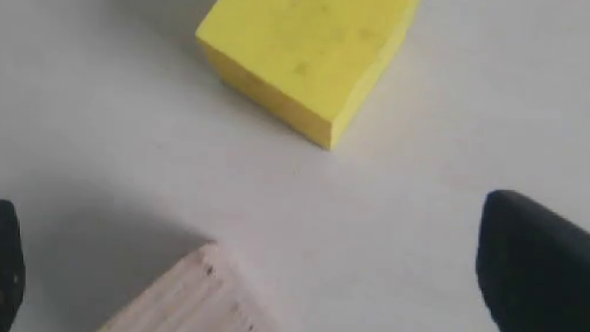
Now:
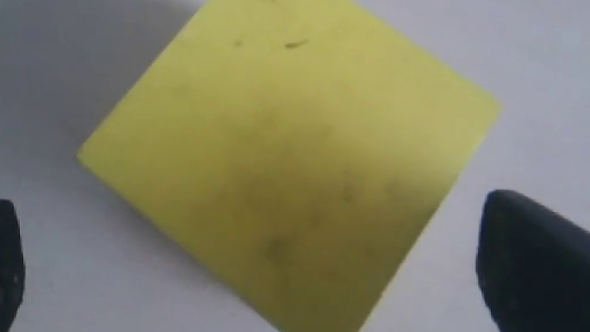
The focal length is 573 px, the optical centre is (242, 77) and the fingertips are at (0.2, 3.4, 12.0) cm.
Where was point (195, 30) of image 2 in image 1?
out of view
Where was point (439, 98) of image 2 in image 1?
out of view
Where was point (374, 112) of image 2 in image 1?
out of view
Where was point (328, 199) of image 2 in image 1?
[327, 41]
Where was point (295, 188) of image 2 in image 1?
[310, 38]
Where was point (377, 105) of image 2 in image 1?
out of view
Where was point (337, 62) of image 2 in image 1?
out of view
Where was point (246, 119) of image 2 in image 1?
[282, 5]
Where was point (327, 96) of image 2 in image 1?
out of view
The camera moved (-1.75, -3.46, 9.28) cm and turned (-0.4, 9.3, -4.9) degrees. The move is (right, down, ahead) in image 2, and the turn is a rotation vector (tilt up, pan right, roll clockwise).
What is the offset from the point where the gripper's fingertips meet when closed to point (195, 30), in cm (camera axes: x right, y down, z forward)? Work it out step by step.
Same point in image 1: out of view, so can't triangulate
Depth: about 11.3 cm
Right of the camera = (x - centre x) * depth / focal length = (195 - 242) * 11.3 / 573 = -0.9 cm
Down from the camera = (y - centre y) * depth / focal length = (30 - 77) * 11.3 / 573 = -0.9 cm
From the fingertips = (right, down, depth) - fingertips = (-0.9, -0.9, 11.3) - (0.2, 3.4, 12.0) = (-1.1, -4.3, -0.7) cm
Would the fingertips close on that exact spot? no
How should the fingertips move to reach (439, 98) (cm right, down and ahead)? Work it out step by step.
Same point in image 1: out of view, so can't triangulate
Depth: about 11.1 cm
Right of the camera = (x - centre x) * depth / focal length = (439 - 242) * 11.1 / 573 = 3.8 cm
Down from the camera = (y - centre y) * depth / focal length = (98 - 77) * 11.1 / 573 = 0.4 cm
From the fingertips = (right, down, depth) - fingertips = (3.8, 0.4, 11.1) - (0.2, 3.4, 12.0) = (3.6, -3.0, -0.9) cm
Would the fingertips close on that exact spot? no
